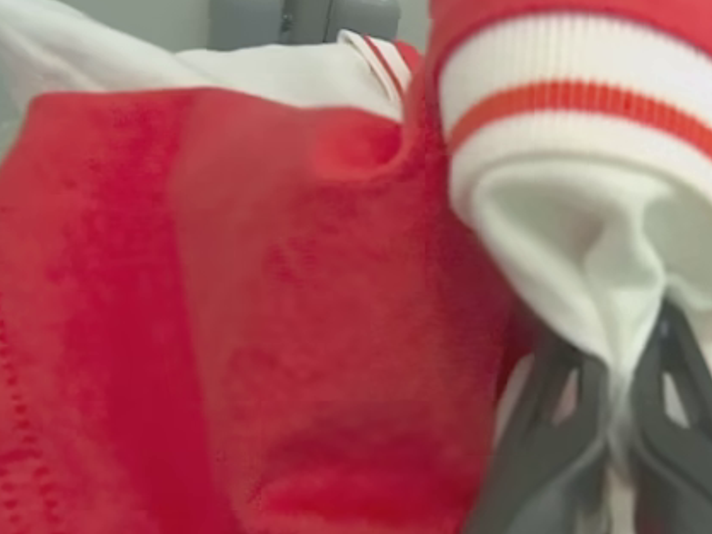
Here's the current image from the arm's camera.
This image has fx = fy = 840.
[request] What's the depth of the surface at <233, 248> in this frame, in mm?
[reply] It's 121 millimeters away.
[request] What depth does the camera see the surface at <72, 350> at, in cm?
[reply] It's 13.4 centimeters away.
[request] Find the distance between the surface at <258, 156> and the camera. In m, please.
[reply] I'd say 0.123 meters.
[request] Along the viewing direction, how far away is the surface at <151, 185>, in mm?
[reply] I'd say 142 millimeters.
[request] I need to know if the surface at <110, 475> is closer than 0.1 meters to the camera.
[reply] No
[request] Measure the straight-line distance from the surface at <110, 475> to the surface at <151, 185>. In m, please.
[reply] I'd say 0.044 meters.
